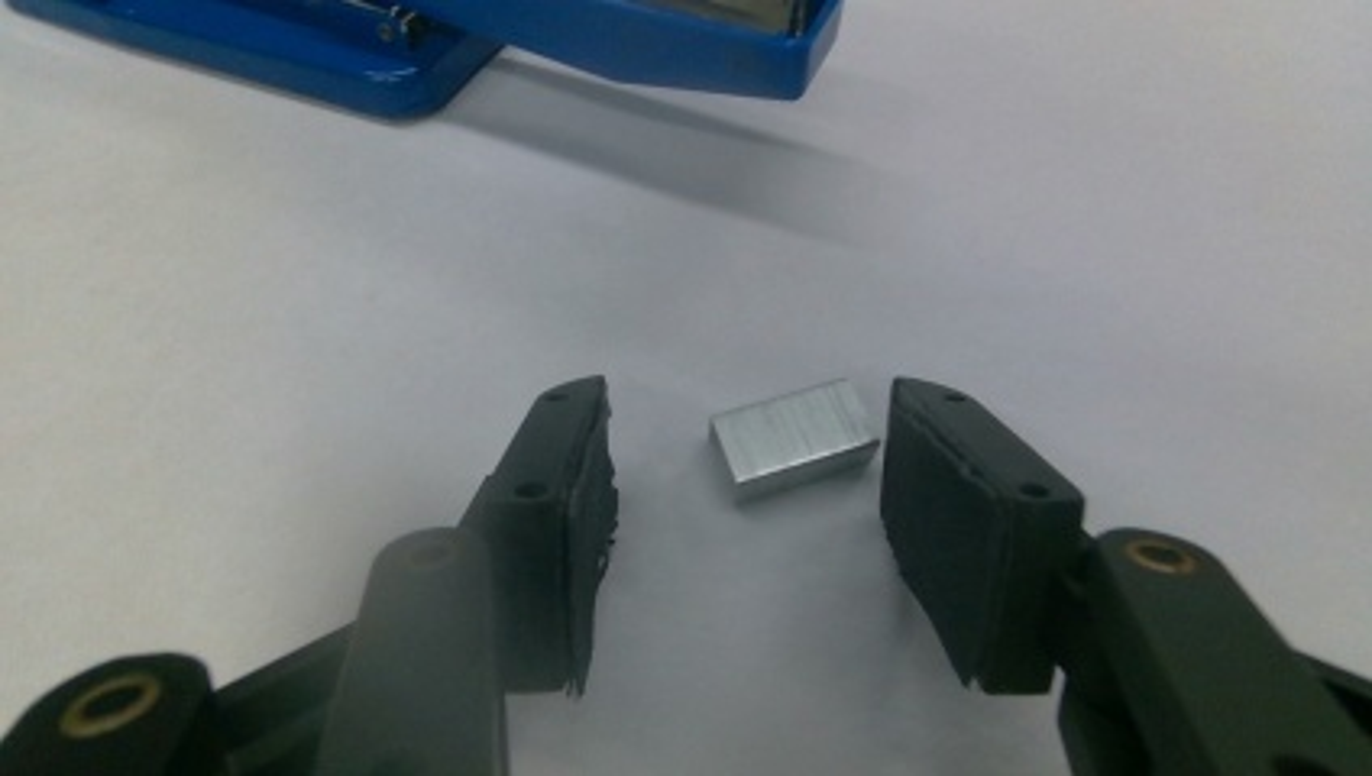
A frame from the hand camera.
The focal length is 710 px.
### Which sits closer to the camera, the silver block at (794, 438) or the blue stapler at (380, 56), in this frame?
The silver block

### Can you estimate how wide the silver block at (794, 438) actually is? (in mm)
14 millimetres

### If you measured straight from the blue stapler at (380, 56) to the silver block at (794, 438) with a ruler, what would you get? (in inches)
4.9 inches

